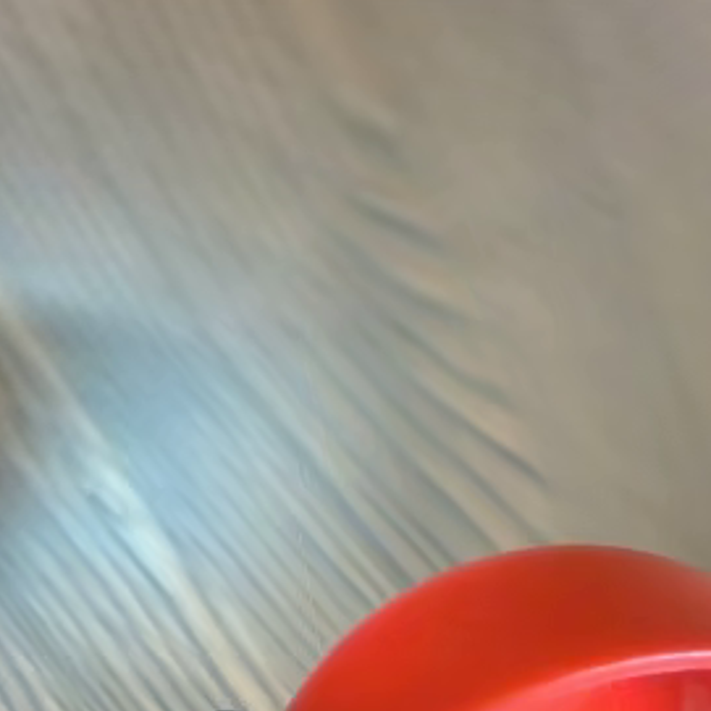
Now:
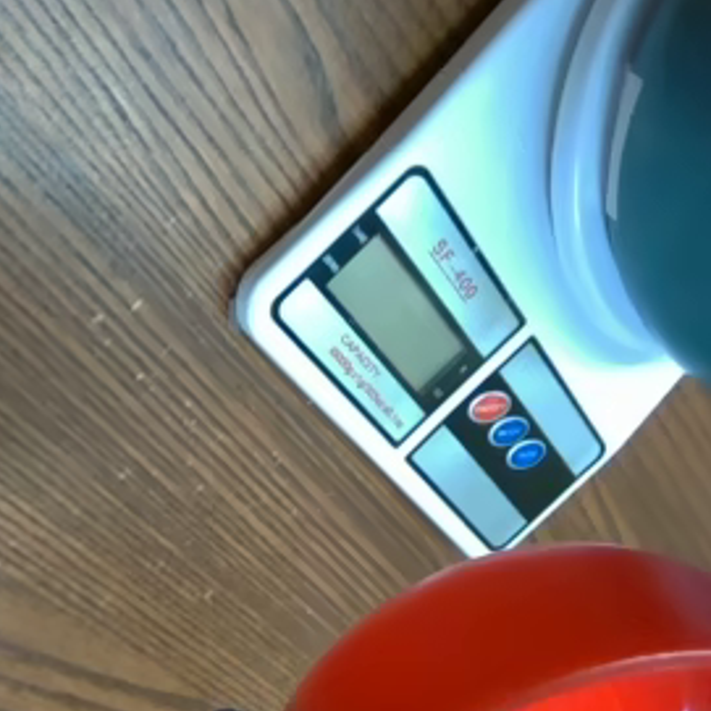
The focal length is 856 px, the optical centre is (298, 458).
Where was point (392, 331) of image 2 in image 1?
out of view
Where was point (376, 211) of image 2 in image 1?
out of view
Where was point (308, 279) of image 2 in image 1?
out of view
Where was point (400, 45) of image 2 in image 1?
out of view
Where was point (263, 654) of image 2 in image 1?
out of view
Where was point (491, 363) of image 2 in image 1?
out of view
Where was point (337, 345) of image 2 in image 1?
out of view
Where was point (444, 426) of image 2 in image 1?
out of view
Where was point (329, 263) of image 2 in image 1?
out of view
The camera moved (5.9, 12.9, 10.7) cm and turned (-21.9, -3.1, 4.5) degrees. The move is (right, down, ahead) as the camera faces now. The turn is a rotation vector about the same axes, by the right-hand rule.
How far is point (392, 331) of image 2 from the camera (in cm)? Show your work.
In image 1: out of view, so can't triangulate
Depth ≈ 24.3 cm
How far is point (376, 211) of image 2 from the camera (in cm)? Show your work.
In image 1: out of view, so can't triangulate
Depth ≈ 22.2 cm
